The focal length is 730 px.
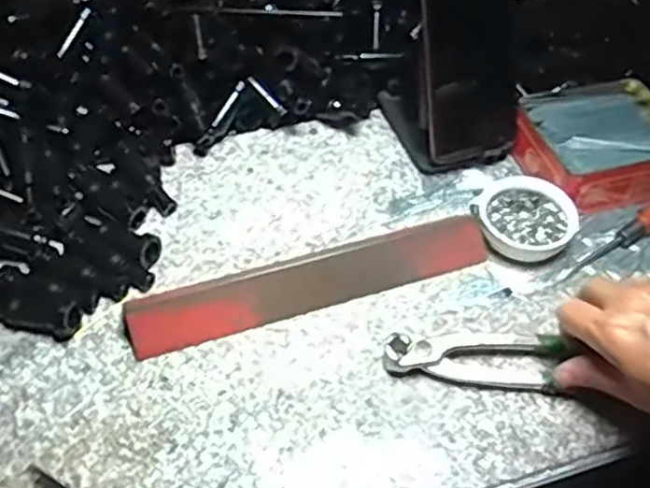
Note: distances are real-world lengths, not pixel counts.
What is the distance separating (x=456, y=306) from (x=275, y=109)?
0.24 metres

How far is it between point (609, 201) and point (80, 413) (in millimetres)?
441

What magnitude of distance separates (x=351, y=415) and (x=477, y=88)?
0.30 meters

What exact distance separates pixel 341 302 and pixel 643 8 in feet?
1.45

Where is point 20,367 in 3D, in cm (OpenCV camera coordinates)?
(-20.0, 8.1, 48.7)

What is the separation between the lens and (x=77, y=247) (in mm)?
536

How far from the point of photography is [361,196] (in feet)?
1.98

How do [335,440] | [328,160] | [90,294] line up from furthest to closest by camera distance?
[328,160] → [90,294] → [335,440]

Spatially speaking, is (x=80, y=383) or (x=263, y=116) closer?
(x=80, y=383)

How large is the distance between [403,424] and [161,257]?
218 mm

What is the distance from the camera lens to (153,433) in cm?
45.9

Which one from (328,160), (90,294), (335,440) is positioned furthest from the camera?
(328,160)

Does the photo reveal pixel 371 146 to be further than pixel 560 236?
Yes

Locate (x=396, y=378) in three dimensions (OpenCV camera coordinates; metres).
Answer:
(0.048, 0.090, 0.486)

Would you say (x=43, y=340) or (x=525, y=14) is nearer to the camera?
(x=43, y=340)

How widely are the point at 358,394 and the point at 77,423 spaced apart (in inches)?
6.99

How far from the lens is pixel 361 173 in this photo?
624mm

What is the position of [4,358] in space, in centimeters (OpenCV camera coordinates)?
(-21.2, 7.6, 49.2)

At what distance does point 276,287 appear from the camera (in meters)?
0.51

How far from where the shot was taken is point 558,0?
0.73 m

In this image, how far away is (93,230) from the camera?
553mm

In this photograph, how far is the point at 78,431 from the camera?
1.506ft

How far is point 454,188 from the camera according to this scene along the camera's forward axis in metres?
0.61
